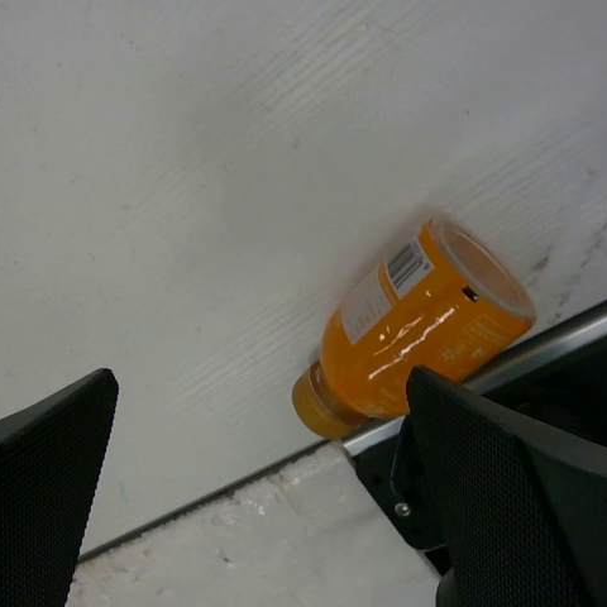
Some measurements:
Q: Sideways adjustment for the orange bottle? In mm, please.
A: 62 millimetres right.
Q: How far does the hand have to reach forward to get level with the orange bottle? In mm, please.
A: 41 millimetres.
